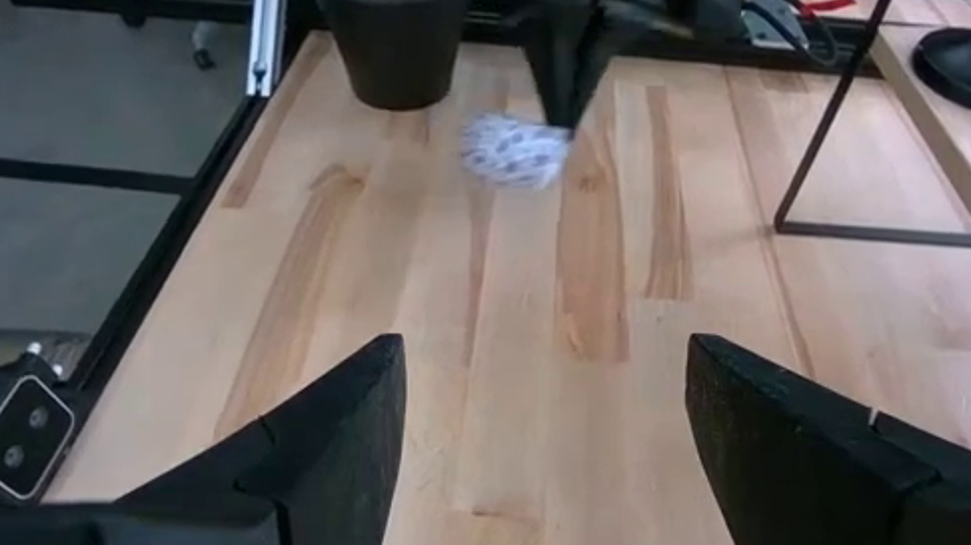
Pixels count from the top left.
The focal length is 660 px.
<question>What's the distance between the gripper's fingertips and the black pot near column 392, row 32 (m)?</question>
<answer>About 0.392 m.</answer>
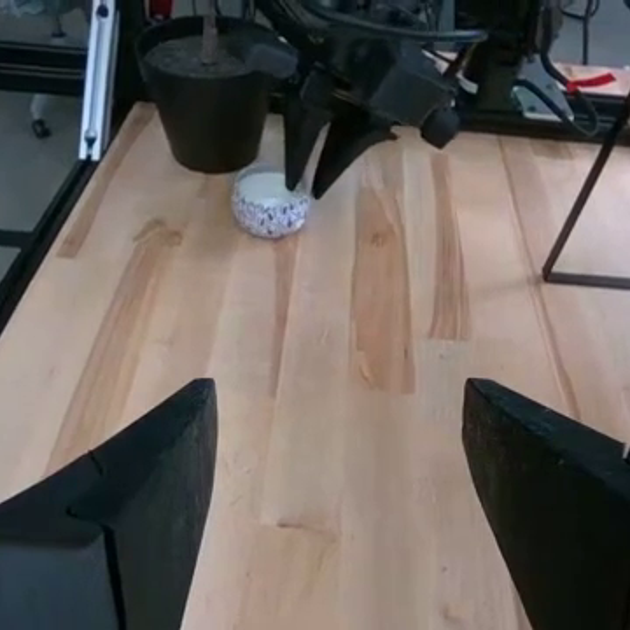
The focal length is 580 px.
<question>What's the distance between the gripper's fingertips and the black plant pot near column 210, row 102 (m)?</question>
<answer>About 0.392 m.</answer>
